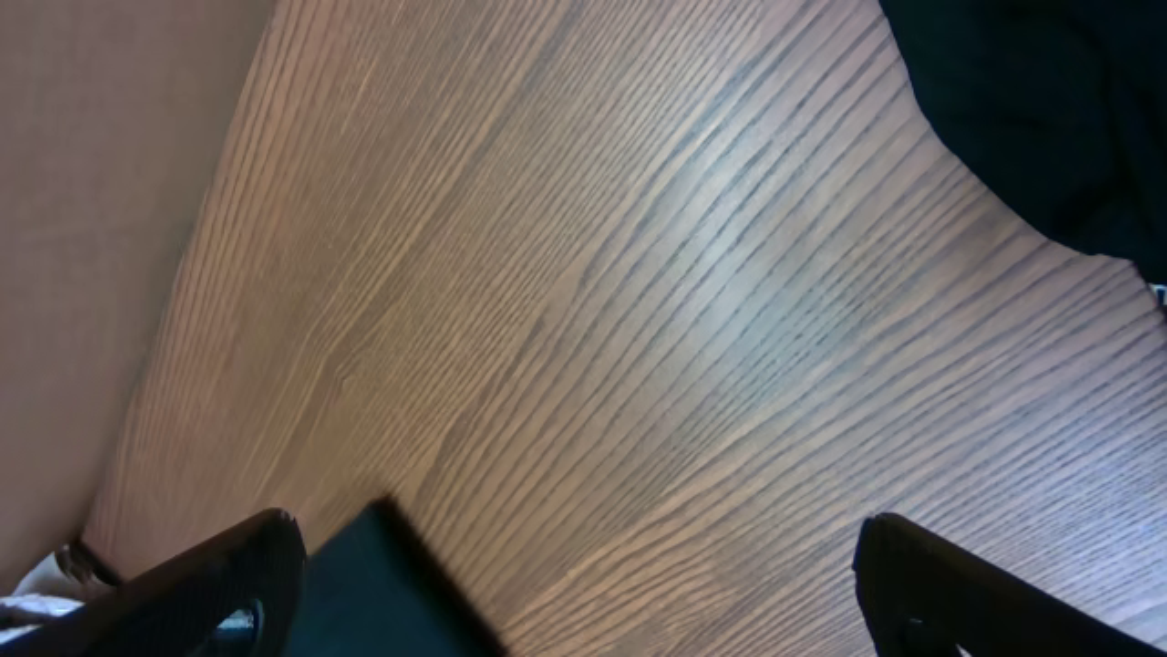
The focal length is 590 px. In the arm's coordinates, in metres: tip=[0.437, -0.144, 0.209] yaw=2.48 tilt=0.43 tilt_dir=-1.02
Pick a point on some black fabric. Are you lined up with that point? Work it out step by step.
Black fabric: at (1040, 72)
Spot straight below the gripper: (755, 285)
Error right in the image ~ 0.095 m
Error up in the image ~ 0.091 m
Image right, in the arm's axes = (cos(yaw), sin(yaw)) = (cos(2.48), sin(2.48)) = (-0.789, 0.614)
Image up, in the arm's axes = (-sin(yaw), cos(yaw)) = (-0.614, -0.789)
Move = error right * image right + error up * image up = 0.095 * (-0.789, 0.614) + 0.091 * (-0.614, -0.789) = (-0.131, -0.013) m
Target = tip + move = (0.437, -0.144) + (-0.131, -0.013) = (0.306, -0.157) m
Distance to move = sqrt((-0.131)**2 + (-0.013)**2) = 0.132 m
Lined up (within 0.02 m)? 0.132 >= 0.02, so no
